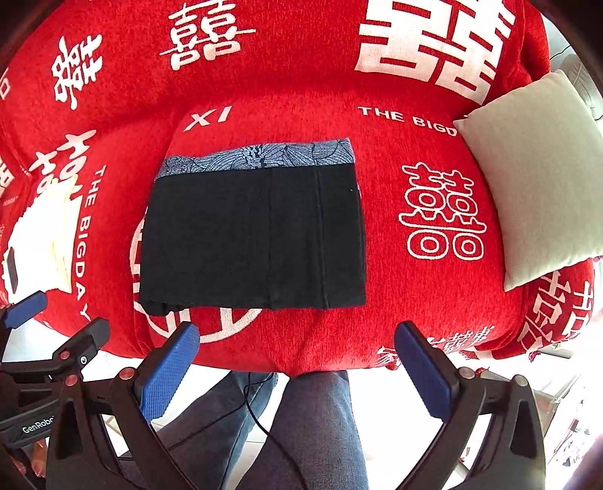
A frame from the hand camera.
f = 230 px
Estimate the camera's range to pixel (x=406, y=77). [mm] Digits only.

318

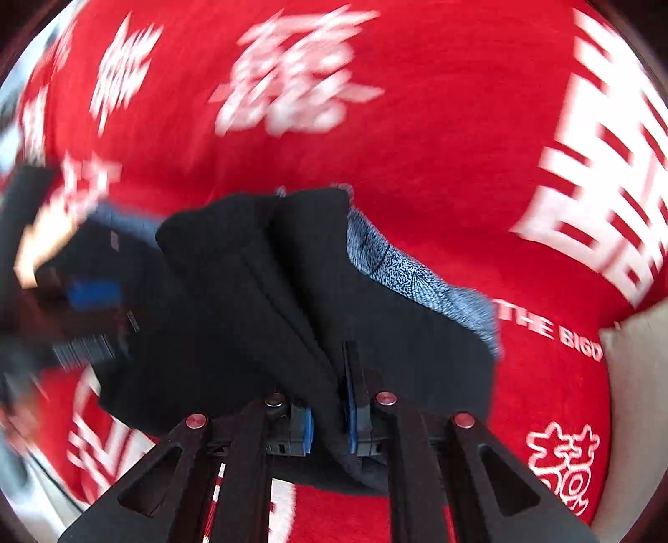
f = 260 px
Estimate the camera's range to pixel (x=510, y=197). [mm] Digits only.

189

